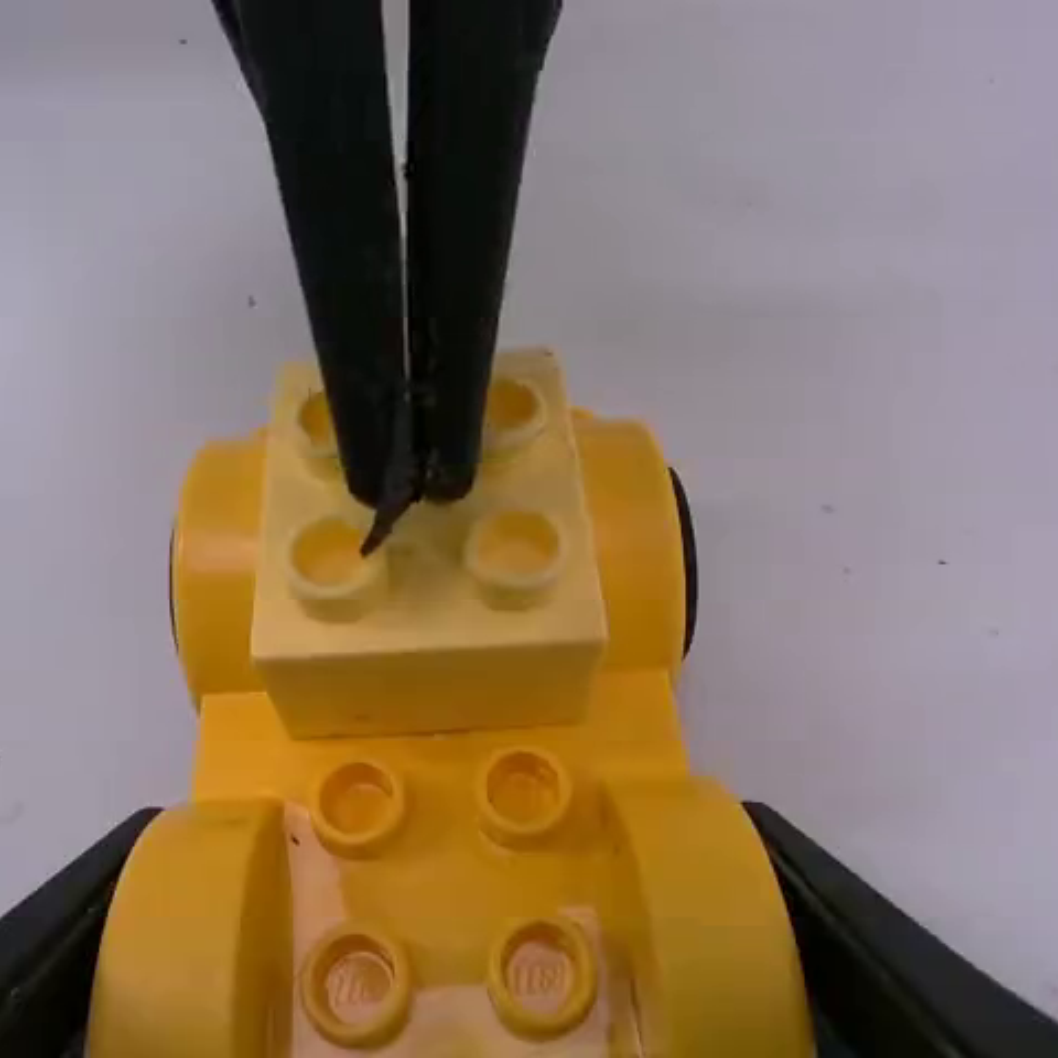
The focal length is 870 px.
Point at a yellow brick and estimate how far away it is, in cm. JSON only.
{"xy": [503, 649], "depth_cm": 7.7}
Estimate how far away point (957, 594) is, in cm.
12.3
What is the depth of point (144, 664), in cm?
11.9
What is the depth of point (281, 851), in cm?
8.1
